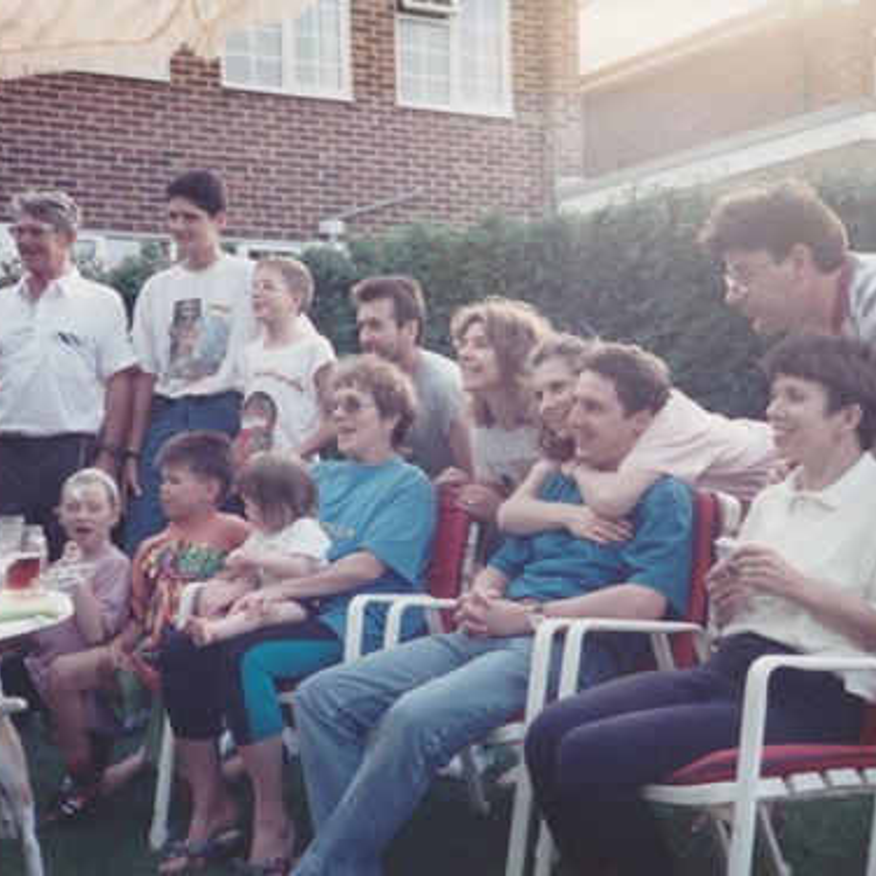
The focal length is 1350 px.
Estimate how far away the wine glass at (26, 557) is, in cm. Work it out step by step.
Endpoints: (41, 527), (15, 594)
True span ≈ 17.0 cm
Apparent span = √((41 - 15)² + (594 - 527)²) = 72 px
Depth = focal length × true span / apparent span = 1350 × 17.0 / 72 = 318.8 cm
